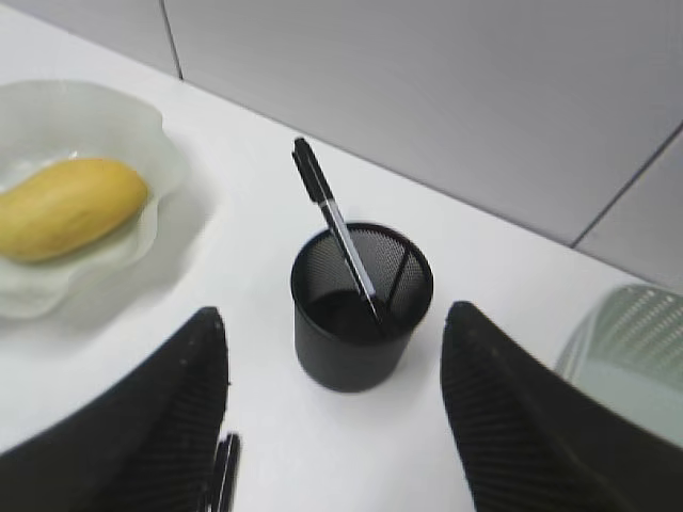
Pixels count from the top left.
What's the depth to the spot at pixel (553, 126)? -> 0.348 m
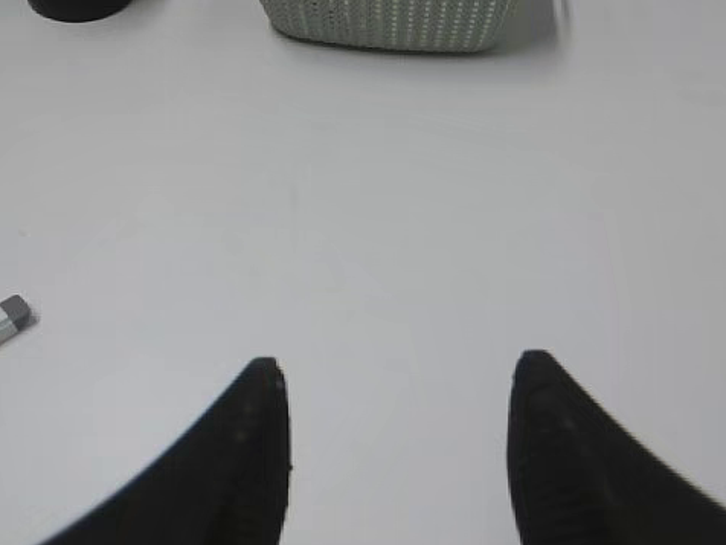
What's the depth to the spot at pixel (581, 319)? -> 0.389 m
